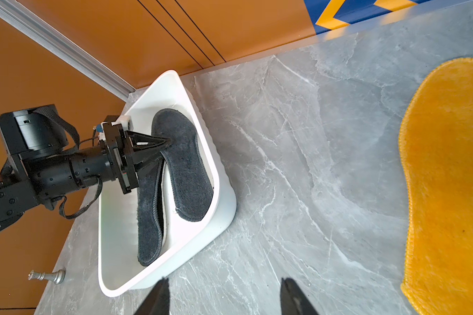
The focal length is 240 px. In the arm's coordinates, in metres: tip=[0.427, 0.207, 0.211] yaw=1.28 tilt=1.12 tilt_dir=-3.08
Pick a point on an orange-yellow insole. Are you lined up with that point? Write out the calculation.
Orange-yellow insole: pixel (456, 122)
Where the gripper would land if it went straight down: (341, 304)
Offset right in the picture ~ 0.142 m
Offset up in the picture ~ 0.146 m
Picture right, in the arm's axes = (cos(yaw), sin(yaw)) = (cos(1.28), sin(1.28)) = (0.287, 0.958)
Picture up, in the arm's axes = (-sin(yaw), cos(yaw)) = (-0.958, 0.287)
Move = offset right * picture right + offset up * picture up = 0.142 * (0.287, 0.958) + 0.146 * (-0.958, 0.287) = (-0.099, 0.178) m
Goal = tip + move = (0.427, 0.207) + (-0.099, 0.178) = (0.328, 0.385) m
Distance to move = sqrt((-0.099)**2 + 0.178**2) = 0.204 m
Lined up (within 0.02 m)? 0.204 >= 0.02, so no
